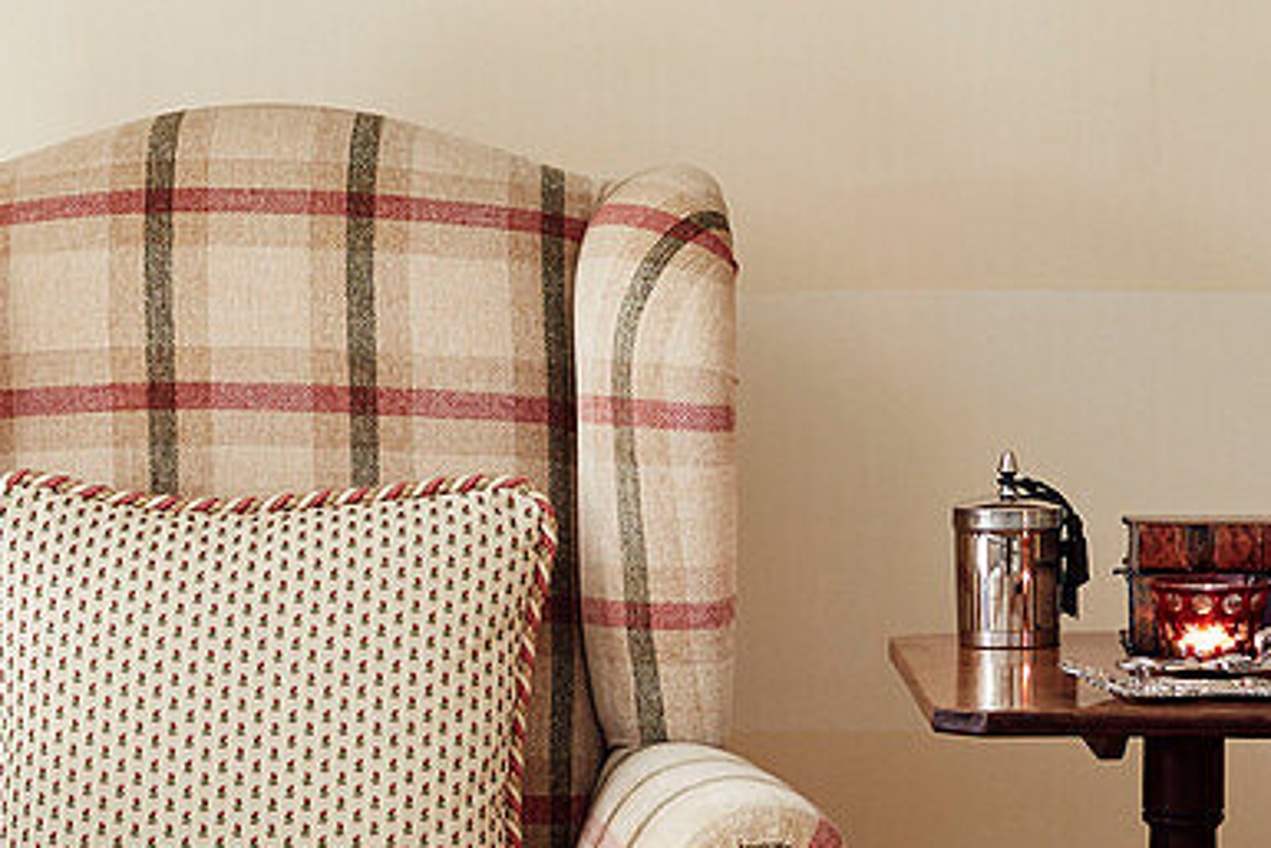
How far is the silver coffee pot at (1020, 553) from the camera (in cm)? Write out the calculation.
Edge pixels: (1010, 455), (1010, 649)
Actual span: about 14.8 cm
Span in pixels = 649 - 455 = 194 px
Focal length: about 3290 px
Depth = focal length * actual span / span in pixels = 3290 * 14.8 / 194 = 251.0 cm
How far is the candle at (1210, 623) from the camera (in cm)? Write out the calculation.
Edge pixels: (1150, 587), (1270, 587)
Actual span: about 8.9 cm
Span in pixels = 1270 - 1150 = 120 px
Depth = focal length * actual span / span in pixels = 3290 * 8.9 / 120 = 244.0 cm
